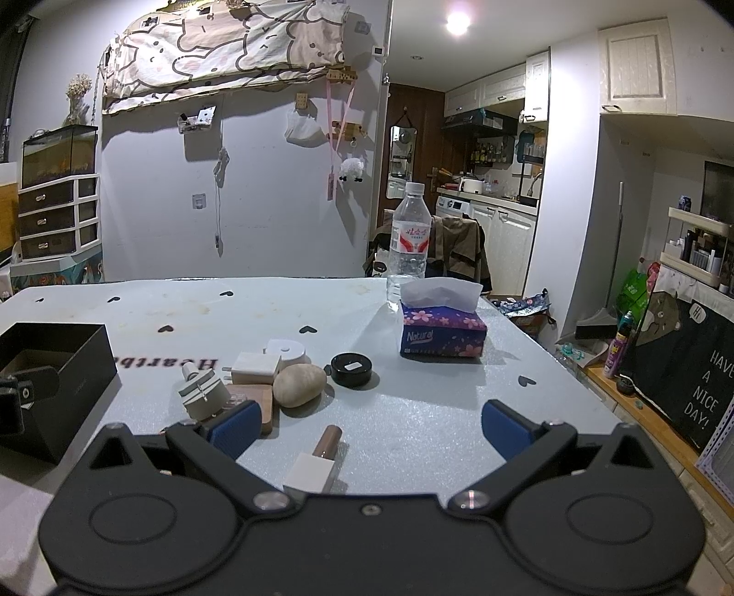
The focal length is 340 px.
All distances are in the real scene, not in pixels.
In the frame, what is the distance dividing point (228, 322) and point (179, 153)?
3.086 ft

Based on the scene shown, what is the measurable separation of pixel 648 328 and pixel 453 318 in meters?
1.315

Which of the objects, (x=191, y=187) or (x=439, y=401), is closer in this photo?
(x=439, y=401)

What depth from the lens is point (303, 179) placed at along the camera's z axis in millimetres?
1164

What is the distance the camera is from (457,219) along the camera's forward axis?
1265 mm

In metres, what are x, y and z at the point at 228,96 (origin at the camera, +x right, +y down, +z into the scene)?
(-0.533, -0.804, 0.965)

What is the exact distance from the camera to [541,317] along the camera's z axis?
5.611 feet

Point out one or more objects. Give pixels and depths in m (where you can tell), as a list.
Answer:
- tissue box (443,333): 0.448 m
- water bottle (411,243)
- stone (301,385): 0.342 m
- lipstick-like tube (321,459): 0.259 m

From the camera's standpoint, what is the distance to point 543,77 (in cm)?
150.8

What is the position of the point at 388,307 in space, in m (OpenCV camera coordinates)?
(0.024, -0.017, 0.619)

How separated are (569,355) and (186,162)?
73.89 inches

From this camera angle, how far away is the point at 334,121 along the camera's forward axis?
1082 millimetres

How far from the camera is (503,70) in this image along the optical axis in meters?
1.956

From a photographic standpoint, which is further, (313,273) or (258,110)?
(313,273)

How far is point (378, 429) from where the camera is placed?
0.328 m

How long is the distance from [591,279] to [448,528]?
1.841m

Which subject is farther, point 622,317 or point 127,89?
point 622,317

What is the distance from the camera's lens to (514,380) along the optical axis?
0.421 metres
